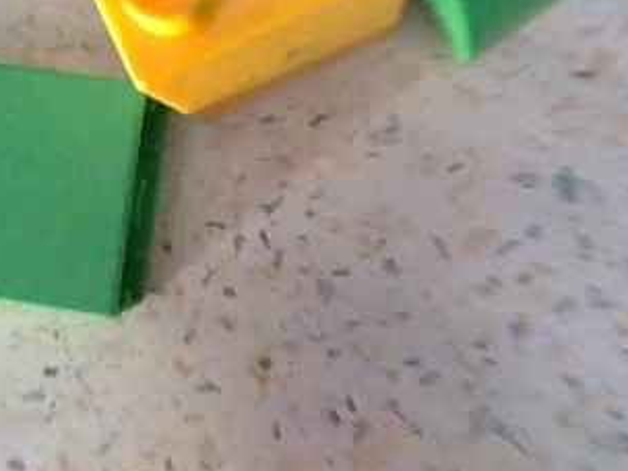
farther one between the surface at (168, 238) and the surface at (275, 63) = surface at (168, 238)
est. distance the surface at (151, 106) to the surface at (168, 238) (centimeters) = 2.1
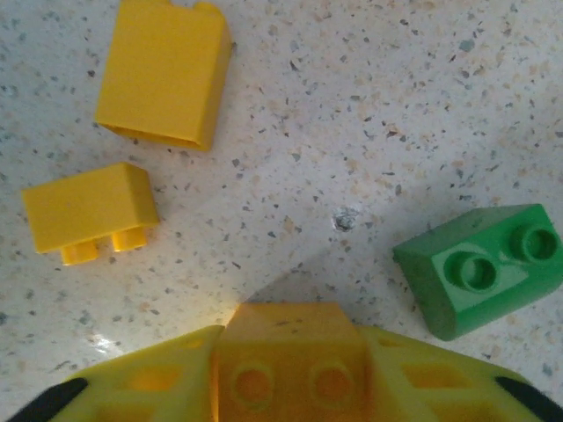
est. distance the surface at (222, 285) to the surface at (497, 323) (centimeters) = 9.0
